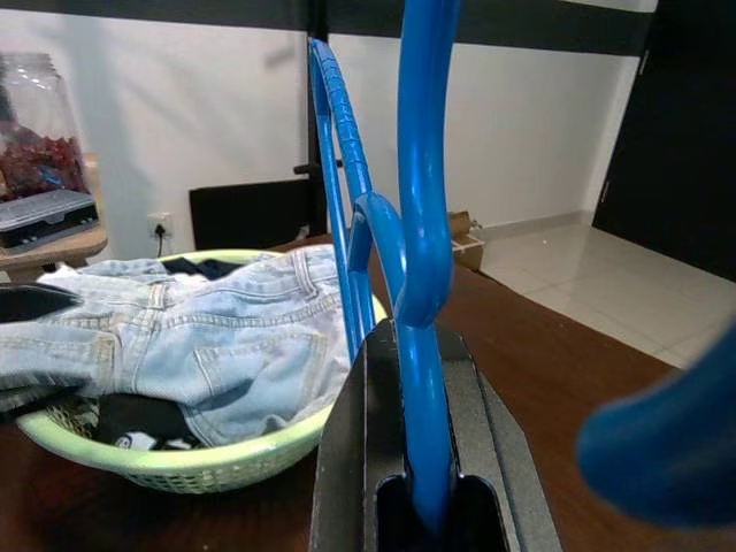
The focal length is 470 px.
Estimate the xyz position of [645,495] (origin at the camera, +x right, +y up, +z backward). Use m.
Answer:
(0.037, -0.029, -0.061)

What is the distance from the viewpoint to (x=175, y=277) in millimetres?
427

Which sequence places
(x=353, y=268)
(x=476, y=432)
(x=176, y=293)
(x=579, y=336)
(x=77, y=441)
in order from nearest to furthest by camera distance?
(x=476, y=432), (x=353, y=268), (x=77, y=441), (x=176, y=293), (x=579, y=336)

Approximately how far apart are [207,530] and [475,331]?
347 mm

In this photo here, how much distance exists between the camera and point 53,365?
299 millimetres

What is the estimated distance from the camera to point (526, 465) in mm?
68

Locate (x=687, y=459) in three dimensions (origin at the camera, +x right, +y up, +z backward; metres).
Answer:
(0.039, -0.023, -0.057)

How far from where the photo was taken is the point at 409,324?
69mm

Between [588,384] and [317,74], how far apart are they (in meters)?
0.41

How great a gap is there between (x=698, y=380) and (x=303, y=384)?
0.944 feet

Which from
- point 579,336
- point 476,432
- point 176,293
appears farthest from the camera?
point 579,336

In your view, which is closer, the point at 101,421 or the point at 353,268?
the point at 353,268

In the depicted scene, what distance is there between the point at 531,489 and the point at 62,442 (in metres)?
0.30

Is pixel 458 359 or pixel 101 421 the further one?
pixel 101 421

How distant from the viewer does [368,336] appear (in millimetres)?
89

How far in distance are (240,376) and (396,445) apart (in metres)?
0.29

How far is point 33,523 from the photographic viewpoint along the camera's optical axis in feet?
1.02

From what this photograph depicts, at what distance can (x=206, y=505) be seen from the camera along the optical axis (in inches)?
12.78

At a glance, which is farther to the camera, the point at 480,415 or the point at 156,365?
the point at 156,365

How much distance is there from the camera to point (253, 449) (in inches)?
10.74

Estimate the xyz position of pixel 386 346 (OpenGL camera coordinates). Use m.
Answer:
(0.003, -0.014, -0.086)

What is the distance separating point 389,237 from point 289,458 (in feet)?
0.84

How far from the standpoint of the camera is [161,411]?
1.012 ft
